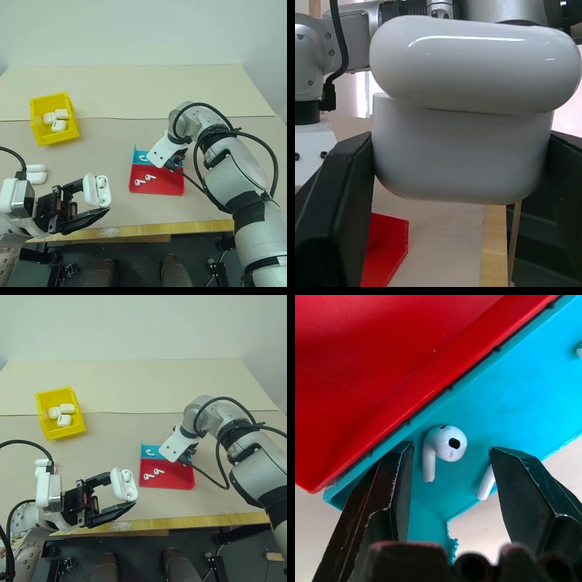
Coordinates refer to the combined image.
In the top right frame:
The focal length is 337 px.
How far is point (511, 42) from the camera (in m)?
0.07
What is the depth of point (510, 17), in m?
0.24
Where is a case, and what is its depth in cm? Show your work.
Location: (473, 115)
Edges: (463, 202), (479, 21)
Size in pixels = sqrt((479 - 463)^2 + (202 - 21)^2) = 182 px
Physical size: about 4.9 cm
Distance from the camera = focal length * physical size / size in pixels = 337 * 4.9 / 182 = 9.1 cm
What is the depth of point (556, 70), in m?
0.07
